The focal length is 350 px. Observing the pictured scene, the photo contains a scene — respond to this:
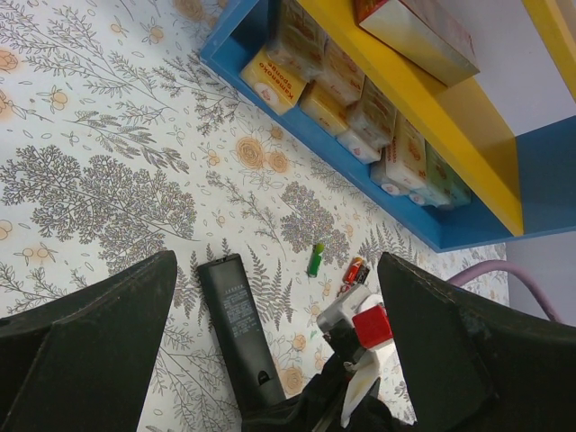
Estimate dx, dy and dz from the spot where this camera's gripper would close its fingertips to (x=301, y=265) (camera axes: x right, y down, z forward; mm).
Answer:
(25, 37, 267)

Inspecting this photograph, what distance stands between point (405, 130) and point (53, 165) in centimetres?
44.1

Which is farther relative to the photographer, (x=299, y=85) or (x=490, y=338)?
(x=299, y=85)

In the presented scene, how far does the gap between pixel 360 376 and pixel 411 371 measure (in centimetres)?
11.1

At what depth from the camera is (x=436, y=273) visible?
24.28 inches

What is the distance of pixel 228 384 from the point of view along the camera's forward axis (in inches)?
12.81

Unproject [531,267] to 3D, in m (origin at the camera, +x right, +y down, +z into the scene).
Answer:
(0.603, 0.116, 0.839)

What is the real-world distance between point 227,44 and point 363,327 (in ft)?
1.152

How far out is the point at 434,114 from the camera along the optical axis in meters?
0.410

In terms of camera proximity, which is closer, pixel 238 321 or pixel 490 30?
pixel 238 321

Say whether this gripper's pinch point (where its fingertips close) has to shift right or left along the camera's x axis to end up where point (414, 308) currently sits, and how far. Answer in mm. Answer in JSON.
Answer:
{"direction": "right", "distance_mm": 43}

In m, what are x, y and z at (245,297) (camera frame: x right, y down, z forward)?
(-0.034, 0.075, 0.340)

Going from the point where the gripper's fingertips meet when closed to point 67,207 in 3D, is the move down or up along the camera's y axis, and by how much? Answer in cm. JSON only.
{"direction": "up", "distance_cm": 2.7}

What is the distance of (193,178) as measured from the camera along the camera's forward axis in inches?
13.88

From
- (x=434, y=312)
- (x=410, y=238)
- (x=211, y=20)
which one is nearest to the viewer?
(x=434, y=312)

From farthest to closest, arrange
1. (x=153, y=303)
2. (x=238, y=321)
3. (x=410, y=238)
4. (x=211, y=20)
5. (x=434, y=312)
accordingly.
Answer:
(x=410, y=238)
(x=211, y=20)
(x=238, y=321)
(x=153, y=303)
(x=434, y=312)

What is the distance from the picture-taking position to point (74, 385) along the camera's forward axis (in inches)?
3.08

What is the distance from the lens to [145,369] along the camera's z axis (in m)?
0.118

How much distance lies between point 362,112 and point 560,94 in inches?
20.20

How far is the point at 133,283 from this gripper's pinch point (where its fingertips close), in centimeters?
6.0

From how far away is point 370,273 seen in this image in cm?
49.6

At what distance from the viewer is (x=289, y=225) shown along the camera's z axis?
1.376ft

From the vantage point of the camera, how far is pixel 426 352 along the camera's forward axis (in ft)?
0.333

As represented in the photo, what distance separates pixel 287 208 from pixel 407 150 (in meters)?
0.208

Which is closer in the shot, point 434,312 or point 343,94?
point 434,312

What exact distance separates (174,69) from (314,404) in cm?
33.6

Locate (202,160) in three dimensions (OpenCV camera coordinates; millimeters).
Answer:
(-81, -60, 363)
